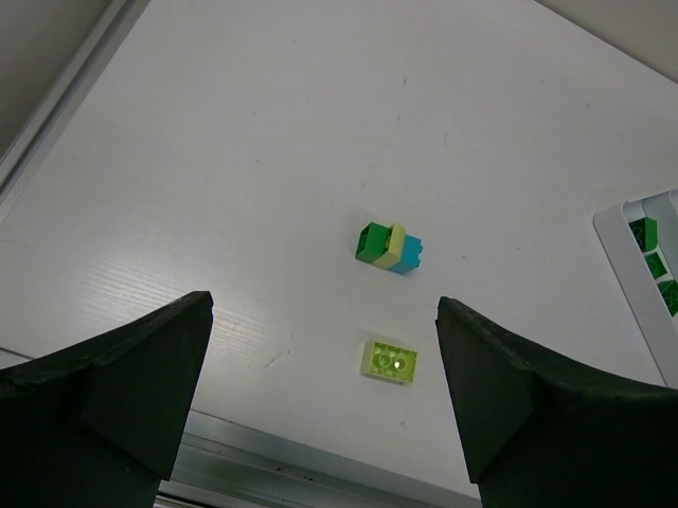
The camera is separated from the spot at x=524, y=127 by 21.9 inches.
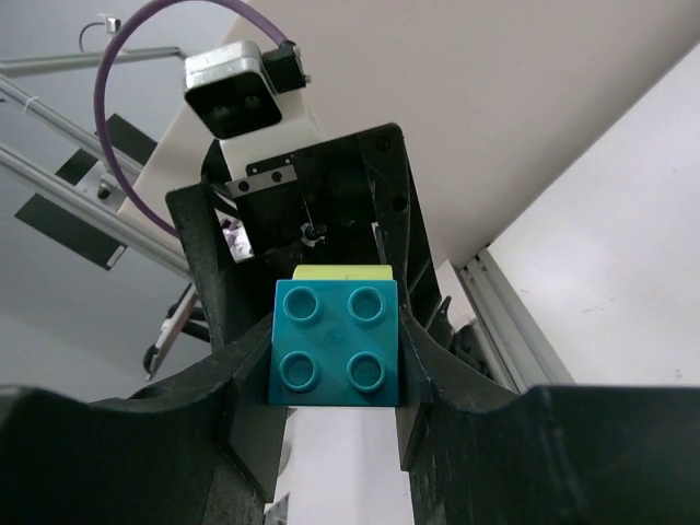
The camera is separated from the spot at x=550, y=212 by 26.5 inches.
